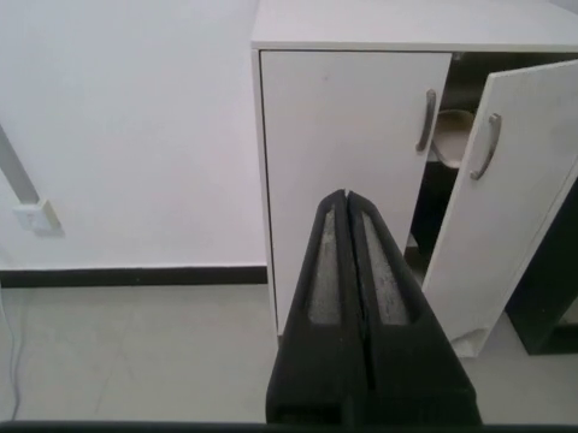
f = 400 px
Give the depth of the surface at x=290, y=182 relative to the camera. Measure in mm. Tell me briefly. I'd estimate 568mm.
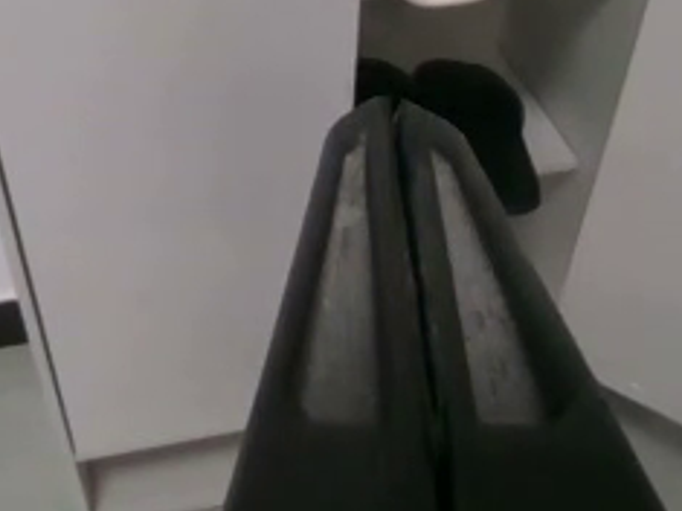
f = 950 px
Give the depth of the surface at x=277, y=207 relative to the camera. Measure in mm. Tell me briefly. I'd estimate 674mm.
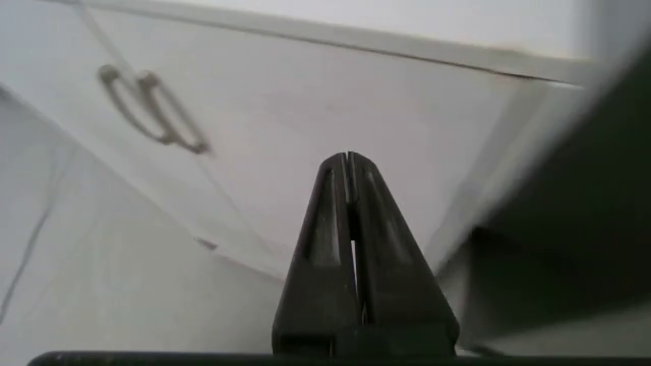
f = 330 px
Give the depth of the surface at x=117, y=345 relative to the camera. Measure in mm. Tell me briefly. I'd estimate 857mm.
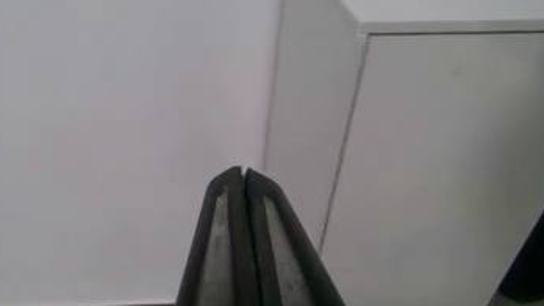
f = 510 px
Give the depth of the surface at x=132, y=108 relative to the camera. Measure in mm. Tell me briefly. I'd estimate 693mm.
